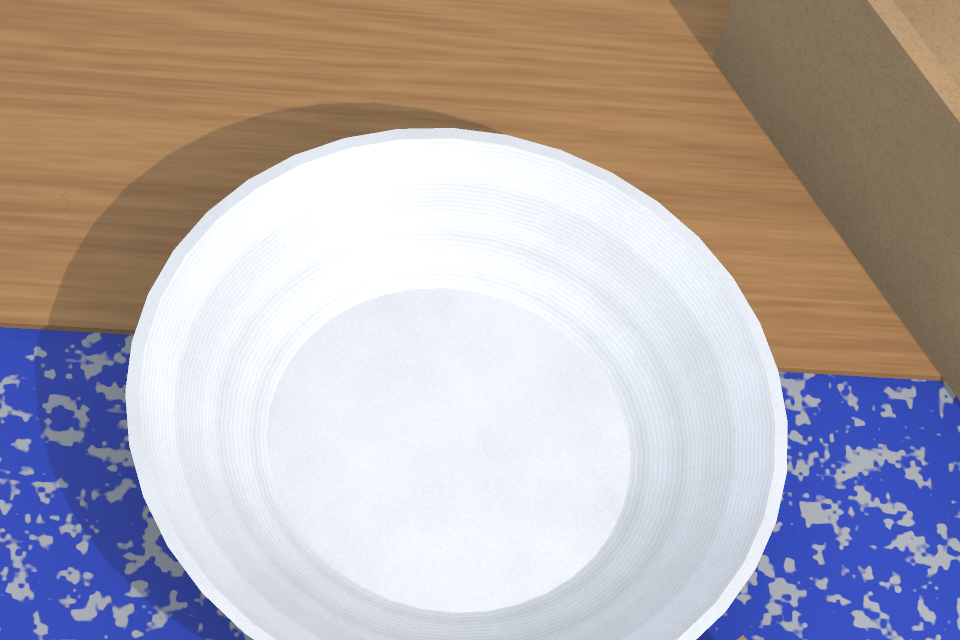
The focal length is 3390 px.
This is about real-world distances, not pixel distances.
Find the distance between the spot at <674, 15> and the spot at <935, 636>. Reply in plain English.
Around 18.0 centimeters, point to point.
Checking: how far is the plate @ <455, 401> from my camera right now? Reply in plain English.
I'd estimate 79.7 centimeters.
What's the range from the camera to the spot at <855, 105>? Reply in plain English.
It's 80.9 centimeters away.
Quick one: depth of the spot at <935, 636>? Reply in plain English.
Roughly 79.1 centimeters.
What is the depth value of the spot at <501, 342>? Reply in plain English.
Roughly 80.7 centimeters from the viewpoint.
Depth estimate for the spot at <572, 601>, please. Reply in plain English.
Depth: 77.2 centimeters.
Tell me the distance from the viewpoint to the spot at <883, 229>. Reply in plain English.
Roughly 82.1 centimeters.
the depth at the spot at <674, 15>? Reply in plain English.
86.8 centimeters or so.
